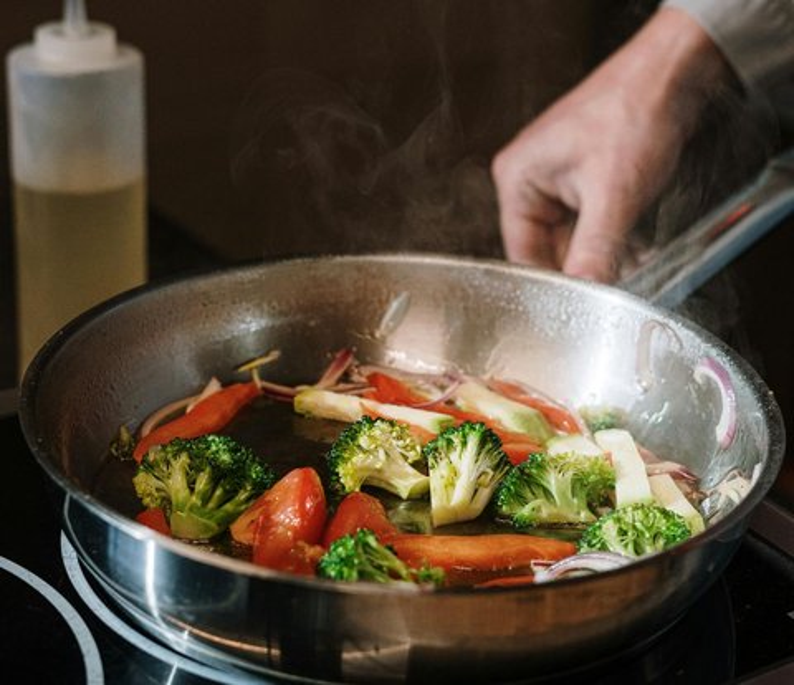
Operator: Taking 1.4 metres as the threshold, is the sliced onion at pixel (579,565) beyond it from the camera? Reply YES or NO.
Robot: NO
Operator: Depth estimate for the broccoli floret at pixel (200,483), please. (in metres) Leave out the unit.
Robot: 0.677
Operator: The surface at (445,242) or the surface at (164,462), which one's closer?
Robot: surface at (164,462)
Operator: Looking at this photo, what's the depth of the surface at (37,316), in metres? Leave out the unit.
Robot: 0.891
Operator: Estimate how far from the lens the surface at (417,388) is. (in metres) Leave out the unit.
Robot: 0.795
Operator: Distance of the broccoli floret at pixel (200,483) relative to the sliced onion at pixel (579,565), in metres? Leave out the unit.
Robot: 0.137
